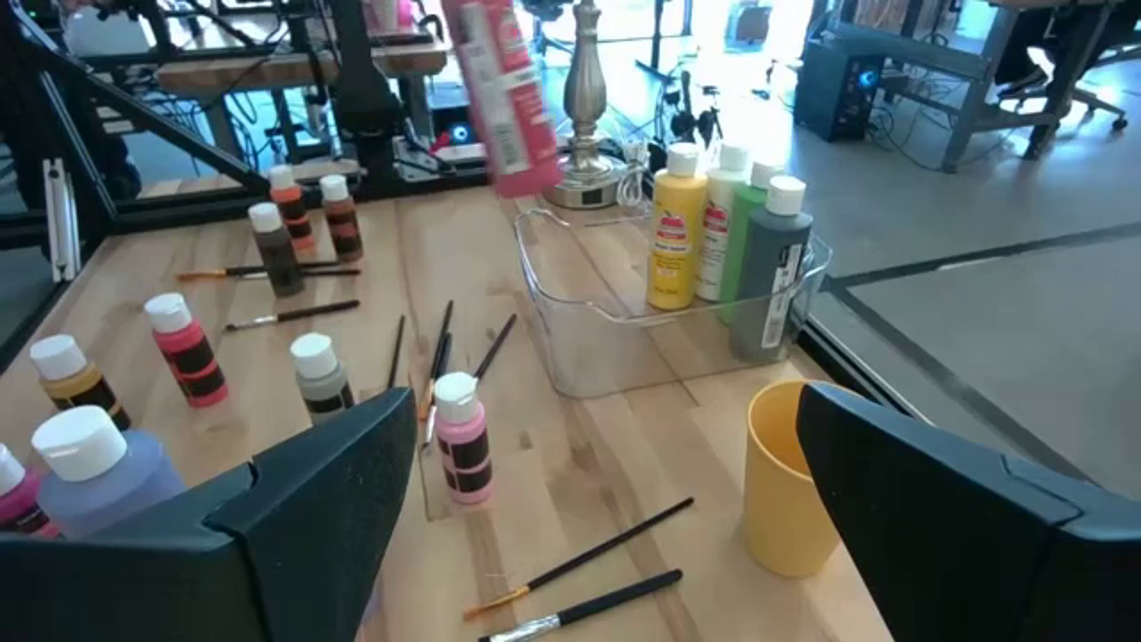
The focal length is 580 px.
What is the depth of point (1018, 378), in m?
1.74
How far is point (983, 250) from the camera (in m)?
2.37
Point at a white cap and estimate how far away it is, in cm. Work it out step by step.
Position in the image: (77, 439)
Edge pixels: (60, 414), (99, 475)
Apparent size = sqrt((99 - 60)^2 + (475 - 414)^2) = 72 px
Physical size ≈ 3.2 cm
Distance from the camera = focal length * physical size / apparent size = 580 * 3.2 / 72 = 25.8 cm
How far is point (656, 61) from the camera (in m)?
4.41
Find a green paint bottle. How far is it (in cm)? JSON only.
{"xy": [751, 195], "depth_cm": 49.6}
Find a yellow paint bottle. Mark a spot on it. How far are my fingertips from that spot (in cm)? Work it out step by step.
Where the fingertips would meet: at (624, 417), depth ≈ 10.9 cm
Yellow paint bottle: at (680, 184), depth ≈ 51.9 cm
Forward = object depth - fingertip depth = 51.9 - 10.9 = 41.0 cm
Right of the fingertips ≈ 9.0 cm
Down from the fingertips ≈ -13.8 cm
Total distance = sqrt(forward^2 + right^2 + down^2) = sqrt(41.0^2 + 9.0^2 + (-13.8)^2) = 44.2 cm
